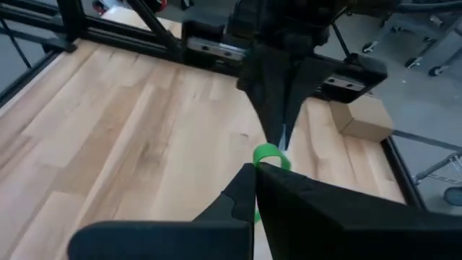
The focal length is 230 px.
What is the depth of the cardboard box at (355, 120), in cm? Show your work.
Actual size ≈ 11.9 cm
Edges: (336, 125), (388, 114)
Size in the image = √((388 − 336)² + (125 − 114)²) = 53 px
Distance = focal length × actual size / size in the image = 230 × 11.9 / 53 = 51.6 cm
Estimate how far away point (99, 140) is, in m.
0.37
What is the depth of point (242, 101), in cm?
51.6
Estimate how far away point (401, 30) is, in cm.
355.8
